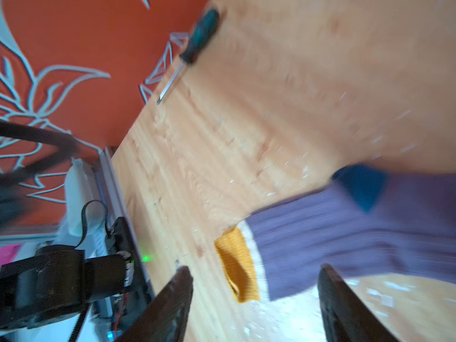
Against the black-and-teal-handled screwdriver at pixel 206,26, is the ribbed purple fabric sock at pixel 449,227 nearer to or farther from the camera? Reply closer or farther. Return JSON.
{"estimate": "closer"}

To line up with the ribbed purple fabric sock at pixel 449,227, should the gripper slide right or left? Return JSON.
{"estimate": "right"}

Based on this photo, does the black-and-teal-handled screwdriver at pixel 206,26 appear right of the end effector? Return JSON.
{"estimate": false}

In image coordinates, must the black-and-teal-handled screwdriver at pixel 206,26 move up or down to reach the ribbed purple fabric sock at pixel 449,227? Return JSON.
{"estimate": "down"}

